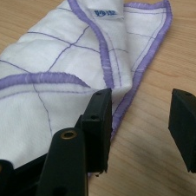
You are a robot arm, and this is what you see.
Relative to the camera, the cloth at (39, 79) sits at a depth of one hundred thirty-two millimetres.
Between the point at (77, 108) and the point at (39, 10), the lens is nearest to the point at (77, 108).
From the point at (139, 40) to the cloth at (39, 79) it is one hundred four millimetres.
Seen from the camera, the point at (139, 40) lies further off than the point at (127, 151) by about fifty-five millimetres.
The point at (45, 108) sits one hundred twenty-one millimetres from the camera.
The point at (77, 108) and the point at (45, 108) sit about twenty-one millimetres from each other.
